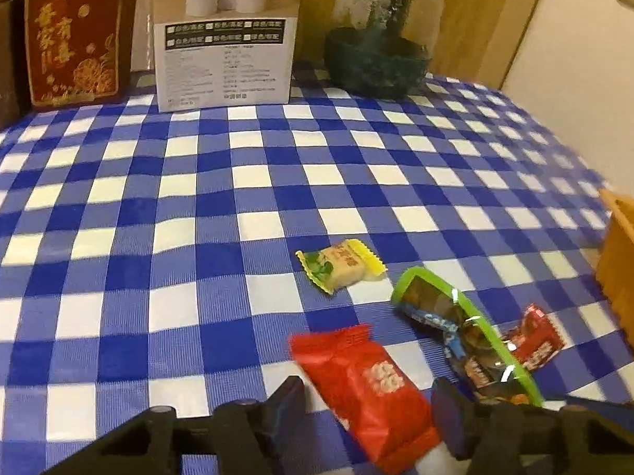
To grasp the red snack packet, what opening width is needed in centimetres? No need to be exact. 3 cm
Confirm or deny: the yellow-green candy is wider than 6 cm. no
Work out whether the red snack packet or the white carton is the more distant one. the white carton
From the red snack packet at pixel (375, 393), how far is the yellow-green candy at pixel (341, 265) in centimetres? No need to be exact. 8 cm
